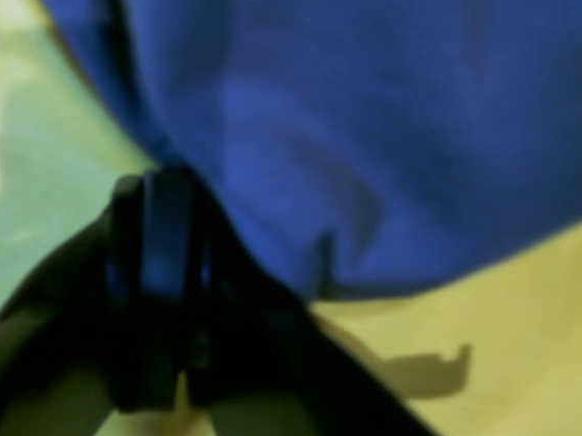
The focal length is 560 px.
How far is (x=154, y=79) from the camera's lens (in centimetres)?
10.6

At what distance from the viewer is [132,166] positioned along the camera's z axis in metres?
0.113

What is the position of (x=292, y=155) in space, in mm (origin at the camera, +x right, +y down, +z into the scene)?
(0, -13, 119)

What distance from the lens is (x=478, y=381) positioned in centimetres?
16.4

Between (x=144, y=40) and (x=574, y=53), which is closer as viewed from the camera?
(x=144, y=40)

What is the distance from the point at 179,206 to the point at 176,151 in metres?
0.017

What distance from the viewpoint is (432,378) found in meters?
0.158

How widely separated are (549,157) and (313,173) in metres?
0.061

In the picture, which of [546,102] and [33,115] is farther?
[546,102]

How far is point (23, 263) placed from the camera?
108 millimetres

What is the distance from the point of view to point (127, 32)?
105mm

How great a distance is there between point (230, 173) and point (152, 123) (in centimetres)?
1.8

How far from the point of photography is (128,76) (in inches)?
4.19

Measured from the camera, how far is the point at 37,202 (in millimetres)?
107

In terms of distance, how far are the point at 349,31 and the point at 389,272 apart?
55 mm

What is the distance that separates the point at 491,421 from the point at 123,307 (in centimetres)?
12.0

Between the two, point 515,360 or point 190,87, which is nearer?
point 190,87

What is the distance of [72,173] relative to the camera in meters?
0.108

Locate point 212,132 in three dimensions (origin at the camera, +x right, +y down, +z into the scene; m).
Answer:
(-0.016, -0.017, 0.111)

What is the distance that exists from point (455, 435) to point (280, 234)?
0.286 feet

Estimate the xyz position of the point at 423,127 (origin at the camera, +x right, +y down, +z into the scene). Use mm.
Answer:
(28, -20, 135)
